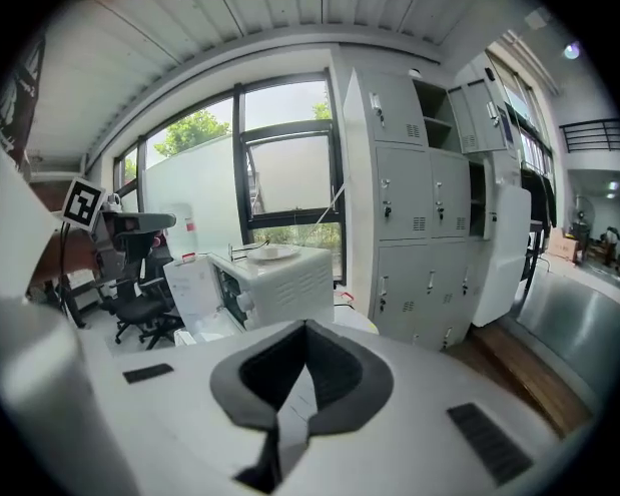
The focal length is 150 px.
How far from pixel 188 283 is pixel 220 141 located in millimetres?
1397

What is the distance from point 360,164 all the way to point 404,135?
0.858 feet

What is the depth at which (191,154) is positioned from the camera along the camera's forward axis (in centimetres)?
125.7

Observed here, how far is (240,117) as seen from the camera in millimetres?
1118

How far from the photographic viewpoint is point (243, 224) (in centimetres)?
133.6

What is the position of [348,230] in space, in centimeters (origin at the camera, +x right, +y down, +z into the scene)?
(31.5, -14.1, 122.4)

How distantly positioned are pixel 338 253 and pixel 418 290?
913mm

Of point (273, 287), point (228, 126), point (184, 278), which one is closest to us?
point (273, 287)

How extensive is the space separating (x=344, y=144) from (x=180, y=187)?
1.787 m

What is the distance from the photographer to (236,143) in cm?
115.8

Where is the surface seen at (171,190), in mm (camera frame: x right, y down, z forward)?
(-1656, -689, 1353)

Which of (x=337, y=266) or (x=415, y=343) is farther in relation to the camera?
(x=337, y=266)

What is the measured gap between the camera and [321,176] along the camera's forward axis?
143.9cm

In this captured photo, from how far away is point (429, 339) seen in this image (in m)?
0.777

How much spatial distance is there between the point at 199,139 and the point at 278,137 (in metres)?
0.947

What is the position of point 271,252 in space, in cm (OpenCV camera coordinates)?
(-10.0, 1.1, 38.8)

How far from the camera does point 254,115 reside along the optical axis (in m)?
1.186

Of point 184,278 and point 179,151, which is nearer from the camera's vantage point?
point 184,278

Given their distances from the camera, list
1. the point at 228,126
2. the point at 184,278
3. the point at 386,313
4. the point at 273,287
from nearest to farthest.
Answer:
the point at 273,287 < the point at 386,313 < the point at 184,278 < the point at 228,126

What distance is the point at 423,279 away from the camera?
2.236ft

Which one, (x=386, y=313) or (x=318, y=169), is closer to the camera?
(x=386, y=313)

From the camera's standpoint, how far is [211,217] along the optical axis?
1428 millimetres

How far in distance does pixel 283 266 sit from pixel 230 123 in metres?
1.741
